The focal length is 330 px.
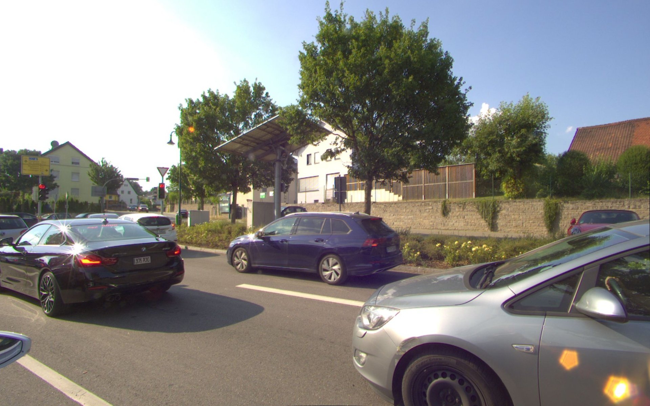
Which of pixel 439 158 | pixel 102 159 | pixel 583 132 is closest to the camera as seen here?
pixel 439 158

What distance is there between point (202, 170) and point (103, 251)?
1244 centimetres

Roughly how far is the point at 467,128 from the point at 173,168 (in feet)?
89.0

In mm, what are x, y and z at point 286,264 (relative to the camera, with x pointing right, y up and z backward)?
(-876, -1187, -7463)

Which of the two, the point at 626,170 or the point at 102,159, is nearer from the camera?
the point at 626,170

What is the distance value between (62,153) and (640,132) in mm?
81340

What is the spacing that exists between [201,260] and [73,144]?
6519cm

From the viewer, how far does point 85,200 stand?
60546 millimetres

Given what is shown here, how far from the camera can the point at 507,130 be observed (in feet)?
72.0

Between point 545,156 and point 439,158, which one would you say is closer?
point 439,158

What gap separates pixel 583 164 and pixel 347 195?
1450cm

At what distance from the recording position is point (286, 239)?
7514 millimetres

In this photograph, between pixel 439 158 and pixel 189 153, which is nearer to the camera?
pixel 439 158

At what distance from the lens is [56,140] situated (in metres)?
62.6

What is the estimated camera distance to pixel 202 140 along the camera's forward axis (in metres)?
16.5

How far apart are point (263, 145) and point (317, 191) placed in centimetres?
2643

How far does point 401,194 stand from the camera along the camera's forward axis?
2941 centimetres

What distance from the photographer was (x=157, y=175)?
81.0ft

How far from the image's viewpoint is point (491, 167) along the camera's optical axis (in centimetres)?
2142

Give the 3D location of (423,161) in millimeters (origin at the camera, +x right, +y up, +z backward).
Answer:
(3135, 1471, -10650)

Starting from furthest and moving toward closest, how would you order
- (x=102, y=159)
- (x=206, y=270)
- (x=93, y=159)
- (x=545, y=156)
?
(x=93, y=159) → (x=102, y=159) → (x=545, y=156) → (x=206, y=270)

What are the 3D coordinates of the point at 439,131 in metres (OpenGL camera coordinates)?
(3.07, 2.03, -8.96)

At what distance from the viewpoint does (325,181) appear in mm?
40309
